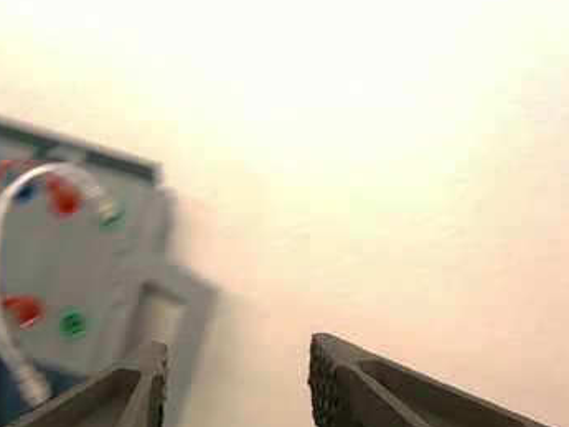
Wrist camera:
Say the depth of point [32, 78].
Close to 436 mm.
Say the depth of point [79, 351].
Close to 318 mm.
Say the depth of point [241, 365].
Close to 412 mm.
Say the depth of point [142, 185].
Close to 341 mm.
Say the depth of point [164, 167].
Close to 434 mm.
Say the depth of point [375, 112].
Close to 462 mm.
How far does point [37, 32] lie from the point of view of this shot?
444 mm, roughly.
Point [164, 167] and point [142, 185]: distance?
Best guess: 94 mm.
